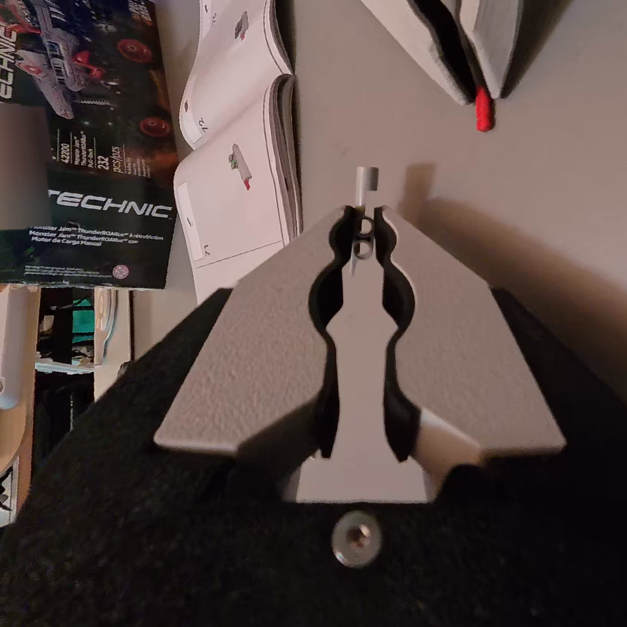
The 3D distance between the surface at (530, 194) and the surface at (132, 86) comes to 38 cm.
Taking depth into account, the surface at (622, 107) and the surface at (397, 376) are 9 cm apart.
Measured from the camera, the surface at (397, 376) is 8 cm away.
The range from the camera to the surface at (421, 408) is 7 cm.
